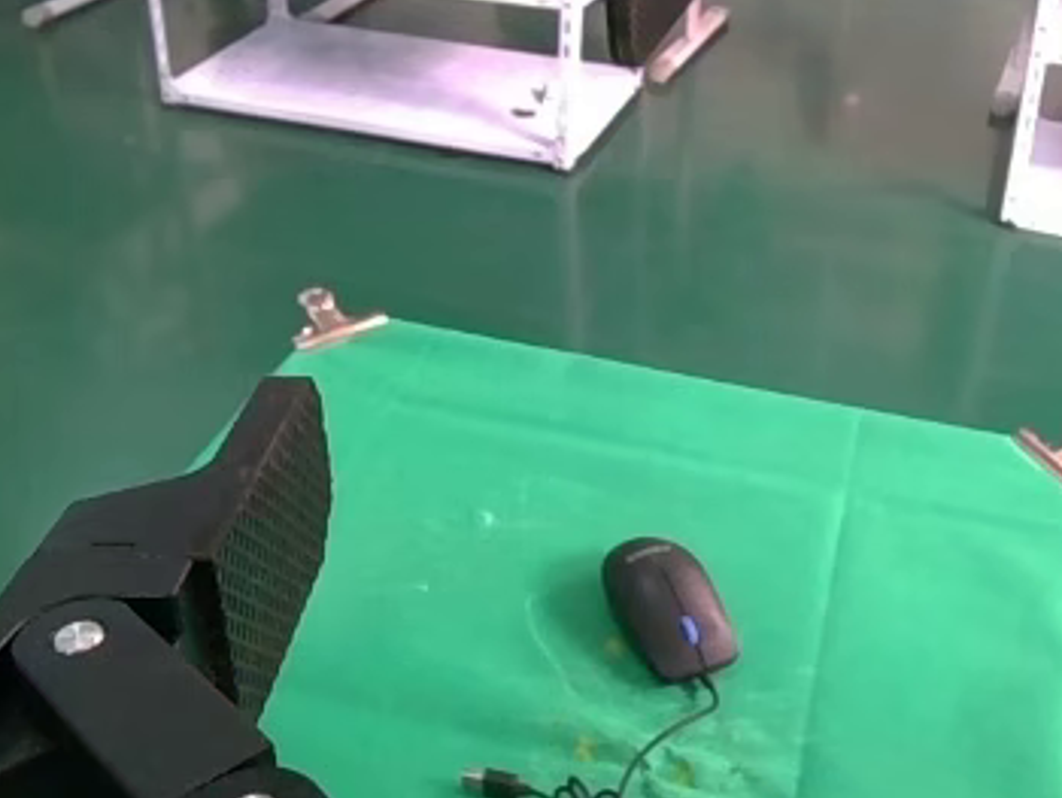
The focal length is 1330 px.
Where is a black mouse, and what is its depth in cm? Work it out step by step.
Location: (672, 605)
Edges: (634, 541), (701, 676)
Size in pixels = sqrt((701 - 634)^2 + (676 - 541)^2) = 151 px
True size ≈ 8.3 cm
Depth = focal length * true size / size in pixels = 1330 * 8.3 / 151 = 73.1 cm
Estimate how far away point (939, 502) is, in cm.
85.1
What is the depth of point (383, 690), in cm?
70.2
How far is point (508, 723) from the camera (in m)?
0.688
